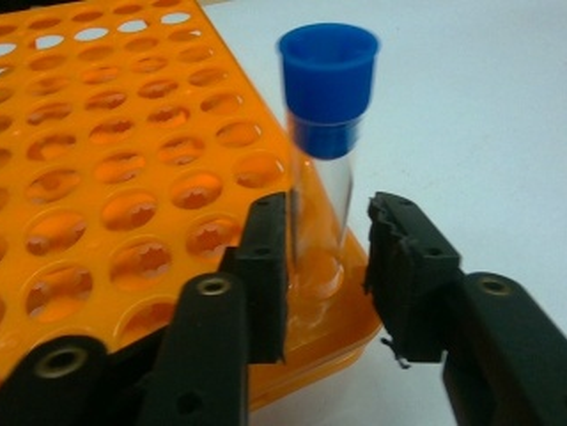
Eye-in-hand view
> How far away does the blue cap @ (326, 84) sit from the point where this was shot? No need to be exact. Tell me briefly.
Roughly 60 millimetres from the viewpoint.
> Between pixel (114, 98) and the orange rack @ (98, 178), which is further from where the shot was taken? Tell me briefly.
Pixel (114, 98) lies farther out.
> Give me the depth of pixel (284, 261). No need to be exact. Tell me briefly.
About 78 millimetres from the camera.
> What's the extra depth of pixel (486, 25) beyond pixel (415, 165)? No need to be exact. Tell me briefly.
That's about 101 millimetres.
> Which is nearer to the camera, would you say: pixel (158, 208) or pixel (459, 242)? Tell me briefly.
Should be pixel (158, 208).
> Estimate depth: pixel (392, 176). No need to be exact. Tell me briefly.
Approximately 200 millimetres.
